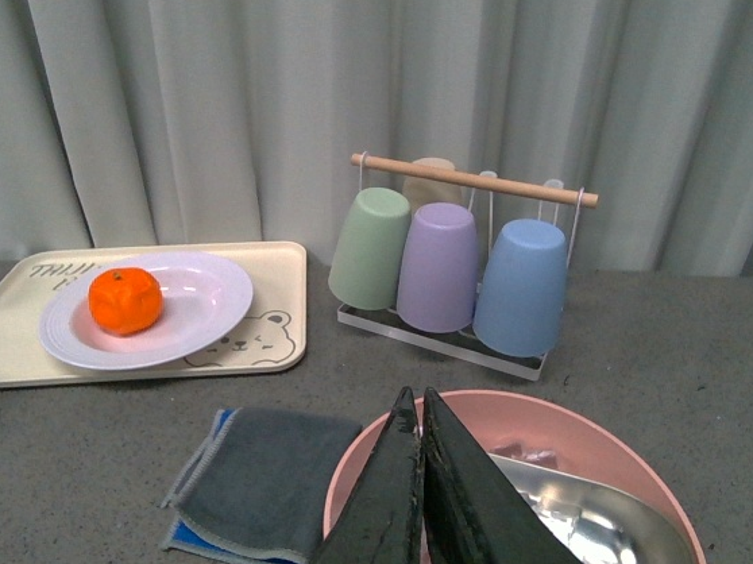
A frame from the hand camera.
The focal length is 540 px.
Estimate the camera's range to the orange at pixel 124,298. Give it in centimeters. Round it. 56 centimeters or so.
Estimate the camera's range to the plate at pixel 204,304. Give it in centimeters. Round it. 65 centimeters or so.
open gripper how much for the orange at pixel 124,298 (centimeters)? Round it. Approximately 8 centimeters.
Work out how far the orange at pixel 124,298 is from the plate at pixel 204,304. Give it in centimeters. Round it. Just about 10 centimeters.
